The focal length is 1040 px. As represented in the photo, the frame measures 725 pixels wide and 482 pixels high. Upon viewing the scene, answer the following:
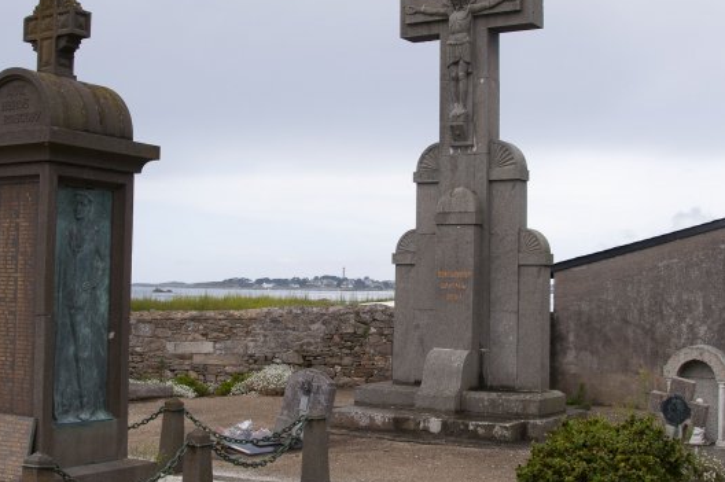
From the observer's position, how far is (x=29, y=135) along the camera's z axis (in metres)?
8.03

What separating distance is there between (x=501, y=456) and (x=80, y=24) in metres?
6.72

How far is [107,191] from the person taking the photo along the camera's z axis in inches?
348

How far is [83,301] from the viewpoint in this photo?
8.59m

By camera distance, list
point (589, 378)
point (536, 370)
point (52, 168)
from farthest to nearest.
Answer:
1. point (589, 378)
2. point (536, 370)
3. point (52, 168)

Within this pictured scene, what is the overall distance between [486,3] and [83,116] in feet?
24.8

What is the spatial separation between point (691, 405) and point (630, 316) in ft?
18.1

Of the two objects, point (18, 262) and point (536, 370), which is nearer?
point (18, 262)

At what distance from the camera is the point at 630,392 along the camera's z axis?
53.0 feet

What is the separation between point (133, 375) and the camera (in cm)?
1908

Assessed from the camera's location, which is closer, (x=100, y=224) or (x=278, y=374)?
(x=100, y=224)

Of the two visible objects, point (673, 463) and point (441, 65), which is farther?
point (441, 65)

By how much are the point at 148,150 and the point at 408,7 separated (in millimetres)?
7206

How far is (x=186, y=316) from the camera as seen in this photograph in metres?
19.7

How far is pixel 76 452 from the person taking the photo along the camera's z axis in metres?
8.42

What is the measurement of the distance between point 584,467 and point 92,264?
4283 millimetres

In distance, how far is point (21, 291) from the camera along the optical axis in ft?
27.1

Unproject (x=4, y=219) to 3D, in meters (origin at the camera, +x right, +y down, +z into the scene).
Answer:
(-2.91, -0.18, 8.42)

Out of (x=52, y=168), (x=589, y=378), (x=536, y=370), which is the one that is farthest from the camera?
(x=589, y=378)

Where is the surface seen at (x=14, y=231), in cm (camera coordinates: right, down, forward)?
(-281, -8, 834)

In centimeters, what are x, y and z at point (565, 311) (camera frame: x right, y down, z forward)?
(327, 113, 1692)

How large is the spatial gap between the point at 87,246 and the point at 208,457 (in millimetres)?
2120

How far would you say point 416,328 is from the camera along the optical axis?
14.5 meters
